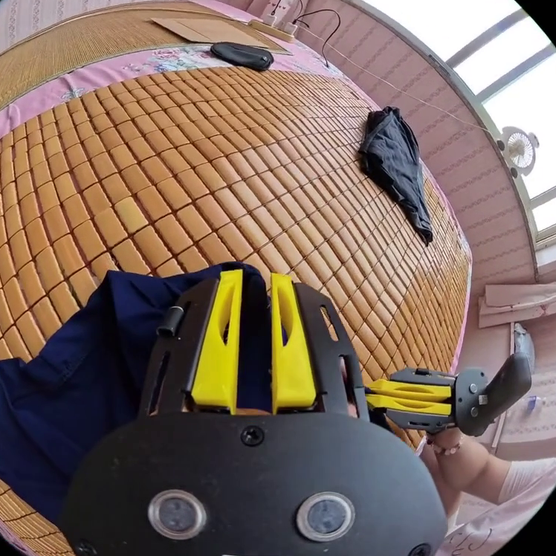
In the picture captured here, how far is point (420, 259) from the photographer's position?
411 mm

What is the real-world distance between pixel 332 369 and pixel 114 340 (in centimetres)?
17.2

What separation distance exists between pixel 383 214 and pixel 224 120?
1.097 feet

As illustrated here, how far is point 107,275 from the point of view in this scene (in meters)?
0.143

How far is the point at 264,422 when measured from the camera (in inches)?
1.95

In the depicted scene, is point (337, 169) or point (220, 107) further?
point (337, 169)

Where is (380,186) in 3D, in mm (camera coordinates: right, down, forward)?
(224, -195, 398)

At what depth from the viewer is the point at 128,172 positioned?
178 millimetres

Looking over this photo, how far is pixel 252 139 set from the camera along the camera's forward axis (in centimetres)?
27.0

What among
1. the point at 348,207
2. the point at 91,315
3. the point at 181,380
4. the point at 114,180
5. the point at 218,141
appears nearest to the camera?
the point at 181,380

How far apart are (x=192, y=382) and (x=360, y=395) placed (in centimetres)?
5.9

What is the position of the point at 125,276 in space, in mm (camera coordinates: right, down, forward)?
(-135, -1, 154)

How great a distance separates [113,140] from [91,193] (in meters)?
0.085

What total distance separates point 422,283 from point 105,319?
0.525m

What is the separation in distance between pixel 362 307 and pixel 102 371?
0.315 meters

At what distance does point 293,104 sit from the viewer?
349 mm

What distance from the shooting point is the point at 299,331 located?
86mm

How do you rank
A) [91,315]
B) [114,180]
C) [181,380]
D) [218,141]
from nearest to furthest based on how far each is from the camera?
[181,380], [91,315], [114,180], [218,141]

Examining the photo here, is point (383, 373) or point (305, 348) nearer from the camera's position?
point (305, 348)

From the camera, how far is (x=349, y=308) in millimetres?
275

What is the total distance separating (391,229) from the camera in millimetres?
381

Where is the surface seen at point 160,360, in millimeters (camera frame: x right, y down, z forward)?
(-44, 31, 68)

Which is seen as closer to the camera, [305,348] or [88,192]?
[305,348]
